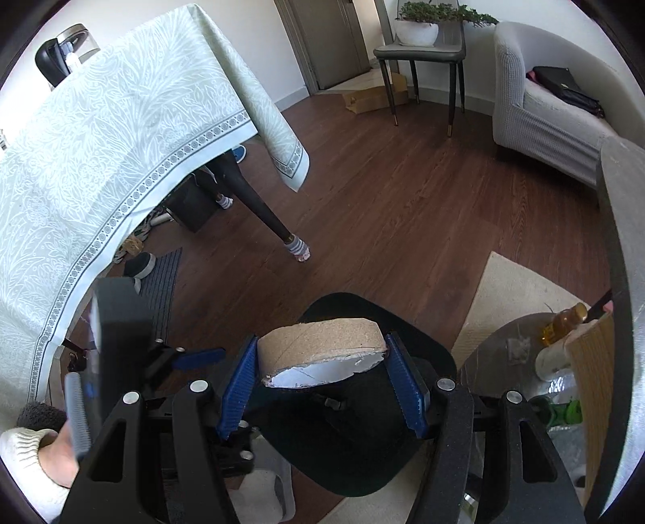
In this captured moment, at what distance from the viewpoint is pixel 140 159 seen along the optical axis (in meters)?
0.266

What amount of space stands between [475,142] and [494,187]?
0.352m

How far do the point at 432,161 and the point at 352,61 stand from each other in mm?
1832

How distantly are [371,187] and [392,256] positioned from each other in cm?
32.1

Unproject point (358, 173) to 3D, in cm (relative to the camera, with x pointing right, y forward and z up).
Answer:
(14.6, 92.3, 39.3)

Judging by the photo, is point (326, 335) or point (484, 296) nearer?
point (326, 335)

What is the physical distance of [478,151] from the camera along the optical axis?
0.840m

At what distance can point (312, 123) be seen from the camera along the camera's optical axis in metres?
1.334

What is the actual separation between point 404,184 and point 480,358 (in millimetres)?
666

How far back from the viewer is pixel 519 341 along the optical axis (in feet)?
1.114

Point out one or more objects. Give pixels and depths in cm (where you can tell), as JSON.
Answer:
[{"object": "grey armchair", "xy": [544, 105]}, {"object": "cardboard tape roll", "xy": [319, 341], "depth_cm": 9.8}, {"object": "tablecloth-covered table", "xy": [101, 133]}, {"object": "bin", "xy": [427, 351], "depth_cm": 28.2}]

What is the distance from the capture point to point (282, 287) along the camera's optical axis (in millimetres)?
720

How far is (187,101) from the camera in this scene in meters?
0.262

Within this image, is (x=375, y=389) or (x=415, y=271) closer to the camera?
(x=375, y=389)

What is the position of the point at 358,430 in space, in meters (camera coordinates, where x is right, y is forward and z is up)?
(0.078, 0.452, -0.342)

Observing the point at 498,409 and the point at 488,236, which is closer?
the point at 498,409

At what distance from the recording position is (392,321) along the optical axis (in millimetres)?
305

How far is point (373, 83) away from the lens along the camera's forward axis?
1.627m
